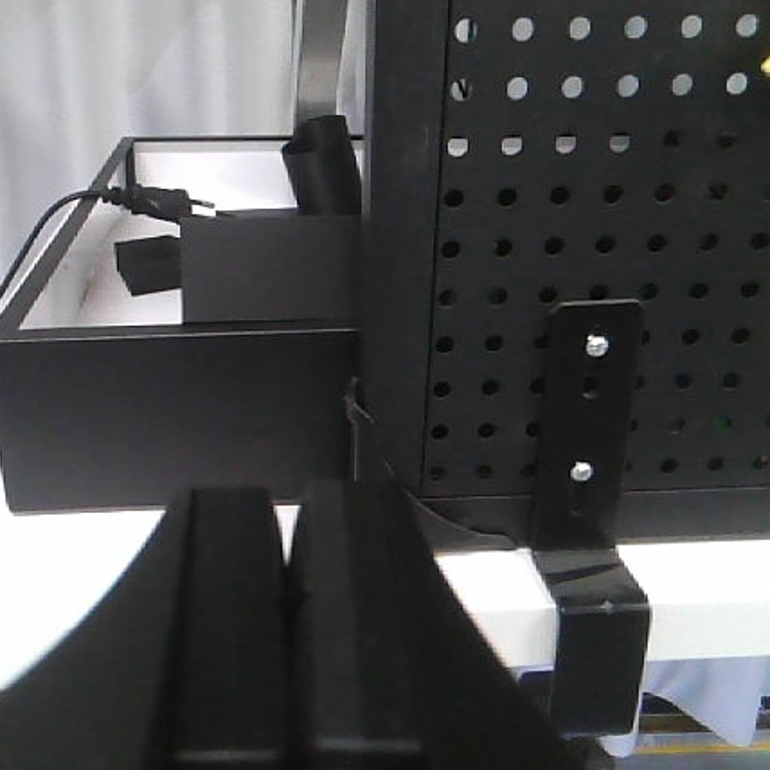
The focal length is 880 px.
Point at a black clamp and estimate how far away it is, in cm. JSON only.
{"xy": [592, 335], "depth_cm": 28.2}
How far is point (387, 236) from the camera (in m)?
0.271
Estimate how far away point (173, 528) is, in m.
0.098
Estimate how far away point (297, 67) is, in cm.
69.4
